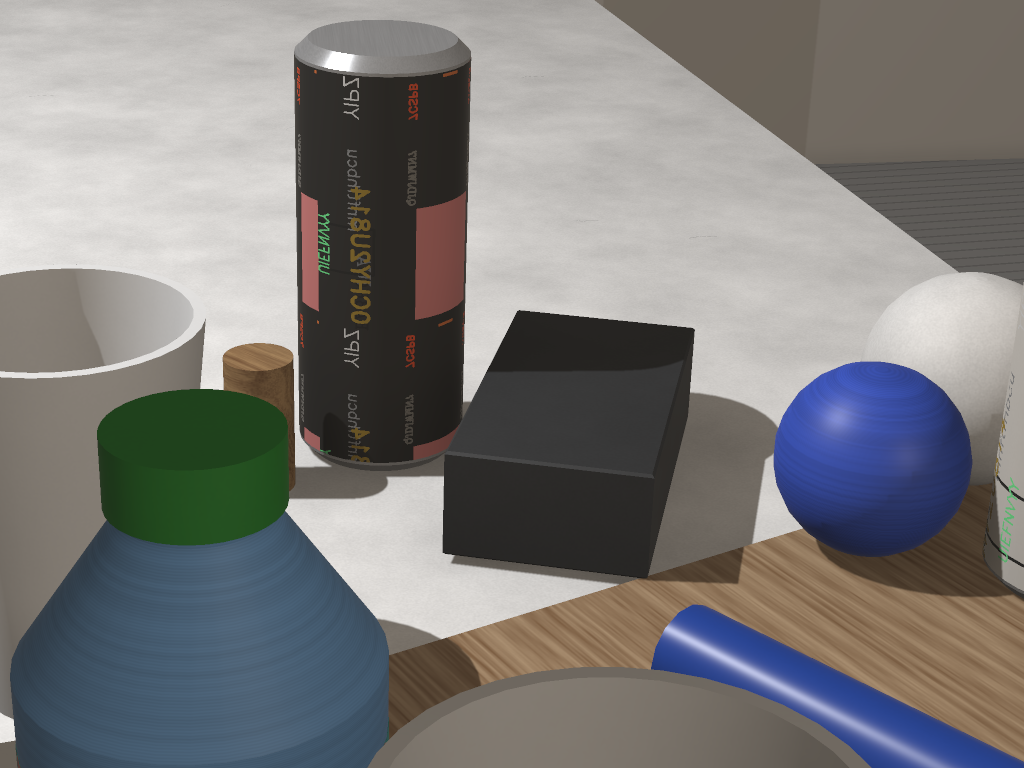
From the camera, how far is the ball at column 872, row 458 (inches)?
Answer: 20.5
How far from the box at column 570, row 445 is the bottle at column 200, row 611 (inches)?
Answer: 10.0
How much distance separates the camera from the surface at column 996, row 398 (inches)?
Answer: 22.0
